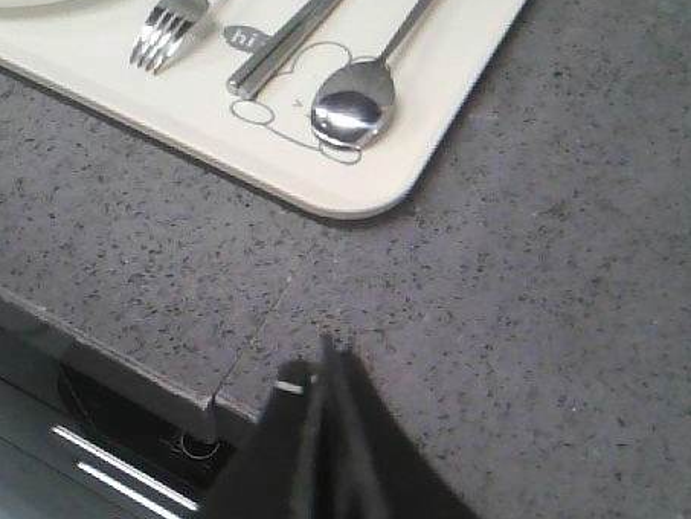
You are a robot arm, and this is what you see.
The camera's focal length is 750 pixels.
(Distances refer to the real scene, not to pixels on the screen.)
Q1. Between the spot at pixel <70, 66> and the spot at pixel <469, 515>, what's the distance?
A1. 13.2 inches

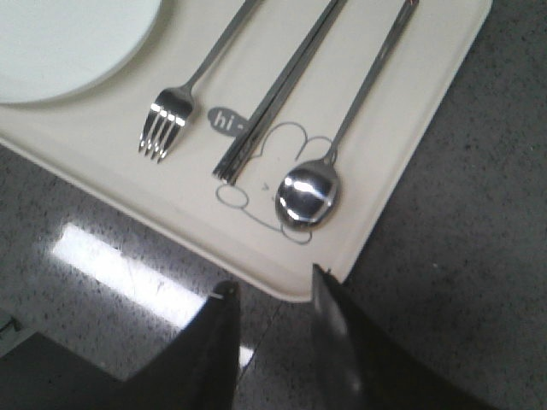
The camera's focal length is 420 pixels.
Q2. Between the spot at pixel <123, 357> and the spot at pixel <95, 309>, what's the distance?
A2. 1.3 inches

